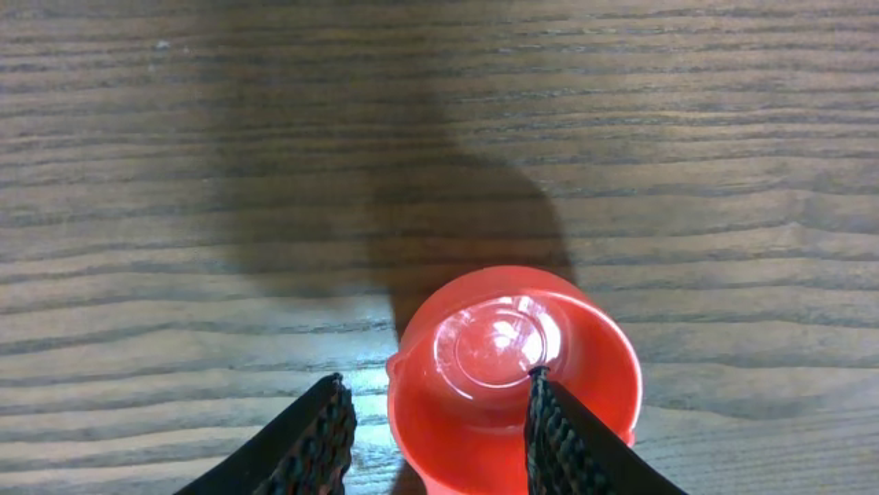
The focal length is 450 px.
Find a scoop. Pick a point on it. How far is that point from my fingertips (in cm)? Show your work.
Where the fingertips would meet: at (438, 406), depth: about 9.5 cm
Scoop: at (508, 322), depth: about 13.1 cm
Forward = object depth - fingertip depth = 13.1 - 9.5 = 3.6 cm
Right of the fingertips: about 2.0 cm
Down from the fingertips: about -1.2 cm
Straight-line distance = sqrt(forward^2 + right^2 + down^2) = sqrt(3.6^2 + 2.0^2 + (-1.2)^2) = 4.3 cm
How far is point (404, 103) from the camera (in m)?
0.128
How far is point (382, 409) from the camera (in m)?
0.144
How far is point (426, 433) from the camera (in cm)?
12.1
